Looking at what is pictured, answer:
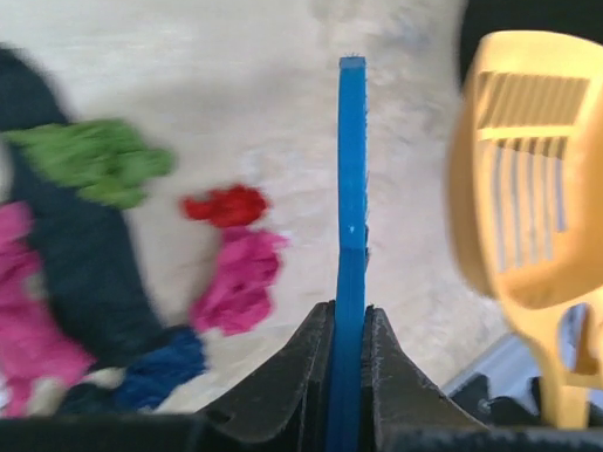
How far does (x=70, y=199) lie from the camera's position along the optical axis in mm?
274

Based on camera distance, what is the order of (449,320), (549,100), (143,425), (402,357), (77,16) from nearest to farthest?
(143,425)
(402,357)
(549,100)
(77,16)
(449,320)

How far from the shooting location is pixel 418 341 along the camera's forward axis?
46.6cm

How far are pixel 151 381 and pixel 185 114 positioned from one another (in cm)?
15.5

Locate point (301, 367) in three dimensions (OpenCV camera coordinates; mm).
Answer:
(0, 27, 95)

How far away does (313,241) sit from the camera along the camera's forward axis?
0.374 metres

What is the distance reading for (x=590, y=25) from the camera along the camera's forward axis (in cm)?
31.3

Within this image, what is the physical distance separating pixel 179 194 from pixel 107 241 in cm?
4.8

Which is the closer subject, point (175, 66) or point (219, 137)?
point (175, 66)

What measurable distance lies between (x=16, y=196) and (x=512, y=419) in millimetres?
252

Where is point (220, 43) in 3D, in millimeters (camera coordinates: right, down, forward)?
(-46, -108, 308)

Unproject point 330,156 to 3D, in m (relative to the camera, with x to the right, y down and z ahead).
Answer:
(0.023, -0.051, 0.369)

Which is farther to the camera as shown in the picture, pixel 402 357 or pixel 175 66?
pixel 175 66

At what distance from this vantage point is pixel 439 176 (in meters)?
0.438

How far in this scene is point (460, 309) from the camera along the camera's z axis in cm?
49.5

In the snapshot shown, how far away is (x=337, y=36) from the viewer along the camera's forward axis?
35.2 centimetres

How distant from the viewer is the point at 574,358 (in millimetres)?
192

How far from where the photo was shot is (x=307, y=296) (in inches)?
14.94

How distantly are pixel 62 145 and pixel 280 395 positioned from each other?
223mm

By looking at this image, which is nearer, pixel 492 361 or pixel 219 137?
pixel 219 137

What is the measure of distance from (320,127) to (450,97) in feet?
0.463

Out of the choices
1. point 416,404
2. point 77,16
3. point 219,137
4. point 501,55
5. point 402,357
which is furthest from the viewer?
point 219,137

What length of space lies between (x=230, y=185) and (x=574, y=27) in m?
0.258
